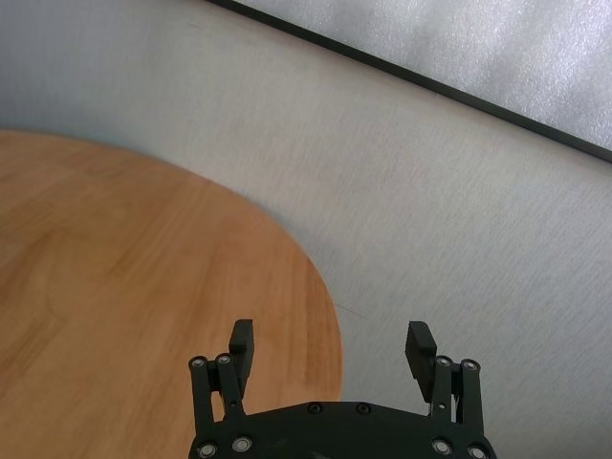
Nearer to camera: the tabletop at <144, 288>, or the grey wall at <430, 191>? It looks like the tabletop is nearer.
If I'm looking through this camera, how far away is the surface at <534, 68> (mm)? Estimated at 412 millimeters.
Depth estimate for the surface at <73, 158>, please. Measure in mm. 514 millimeters or so.
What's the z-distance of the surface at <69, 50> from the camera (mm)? The depth is 571 millimeters.
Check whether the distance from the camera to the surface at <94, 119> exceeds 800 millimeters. No
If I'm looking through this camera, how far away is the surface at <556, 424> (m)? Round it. Close to 0.61 meters.
